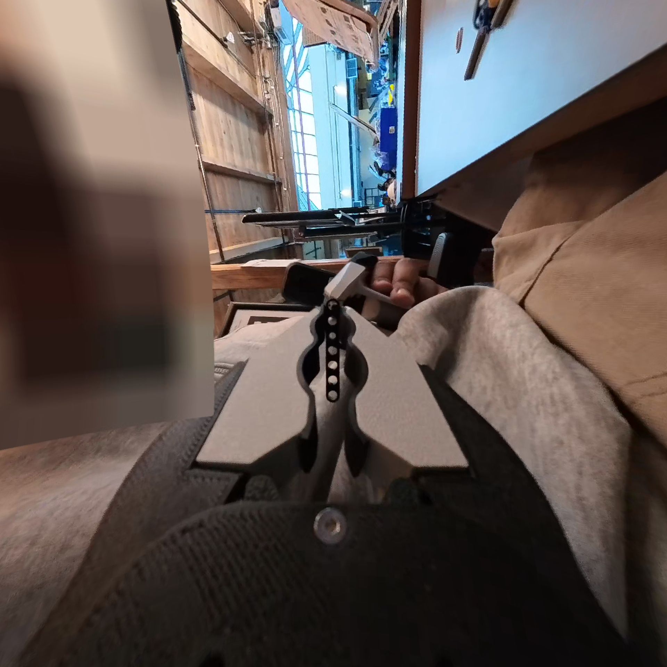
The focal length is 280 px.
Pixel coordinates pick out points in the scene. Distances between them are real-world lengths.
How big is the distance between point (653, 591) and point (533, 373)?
6.6 centimetres

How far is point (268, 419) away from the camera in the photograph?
0.074 m

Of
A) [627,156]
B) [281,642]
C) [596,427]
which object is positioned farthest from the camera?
[627,156]

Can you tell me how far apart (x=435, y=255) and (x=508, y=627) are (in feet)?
1.334

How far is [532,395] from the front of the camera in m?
0.108

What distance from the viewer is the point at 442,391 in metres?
0.084

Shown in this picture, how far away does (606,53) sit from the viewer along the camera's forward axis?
78 mm

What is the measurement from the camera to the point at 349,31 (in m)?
1.055

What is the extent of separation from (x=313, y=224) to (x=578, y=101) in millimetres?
899

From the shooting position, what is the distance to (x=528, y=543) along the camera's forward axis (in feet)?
0.168

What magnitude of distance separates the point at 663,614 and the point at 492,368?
0.087 m

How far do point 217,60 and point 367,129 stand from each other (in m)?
3.523

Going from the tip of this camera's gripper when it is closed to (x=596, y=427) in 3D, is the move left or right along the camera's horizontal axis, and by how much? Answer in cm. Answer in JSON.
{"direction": "right", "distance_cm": 8.5}

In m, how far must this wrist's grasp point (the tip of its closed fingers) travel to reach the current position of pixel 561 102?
0.118

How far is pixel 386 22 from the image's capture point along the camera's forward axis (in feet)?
3.523

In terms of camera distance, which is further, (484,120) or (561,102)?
(484,120)

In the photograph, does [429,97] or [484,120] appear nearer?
[484,120]

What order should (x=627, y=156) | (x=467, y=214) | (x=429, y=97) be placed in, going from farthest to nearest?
1. (x=467, y=214)
2. (x=429, y=97)
3. (x=627, y=156)

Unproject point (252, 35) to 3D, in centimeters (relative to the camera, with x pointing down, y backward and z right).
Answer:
(-514.0, -482.3, -139.8)

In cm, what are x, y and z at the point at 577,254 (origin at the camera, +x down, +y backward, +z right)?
(-4.0, -14.2, 12.4)

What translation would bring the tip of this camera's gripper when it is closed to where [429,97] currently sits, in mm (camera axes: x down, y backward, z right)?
(-360, -291, 153)

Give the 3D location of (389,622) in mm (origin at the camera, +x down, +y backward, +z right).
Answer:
(41, -40, 8)

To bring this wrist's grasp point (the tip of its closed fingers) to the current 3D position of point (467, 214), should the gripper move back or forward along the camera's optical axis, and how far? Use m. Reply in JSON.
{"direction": "forward", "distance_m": 0.566}

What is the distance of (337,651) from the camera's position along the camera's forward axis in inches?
1.48

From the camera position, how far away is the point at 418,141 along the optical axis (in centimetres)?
61.3

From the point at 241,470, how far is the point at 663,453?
0.136 m

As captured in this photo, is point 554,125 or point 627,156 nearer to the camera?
point 554,125
